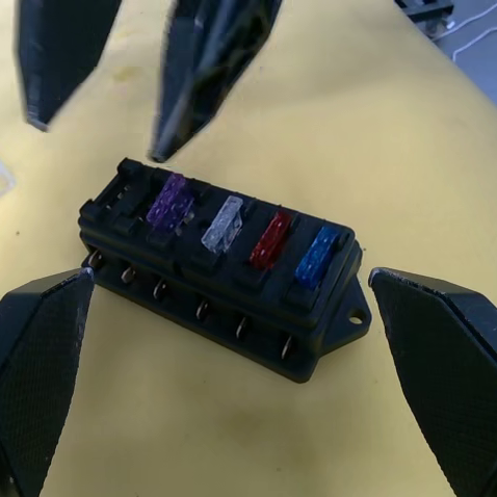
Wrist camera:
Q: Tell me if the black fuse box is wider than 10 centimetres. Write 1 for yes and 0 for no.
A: 0
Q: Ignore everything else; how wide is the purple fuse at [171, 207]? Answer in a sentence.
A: Side to side, the width of the purple fuse at [171, 207] is about 1.2 centimetres.
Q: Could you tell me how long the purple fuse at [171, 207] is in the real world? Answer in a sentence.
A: The span of the purple fuse at [171, 207] along its longest direction is 2.0 centimetres.
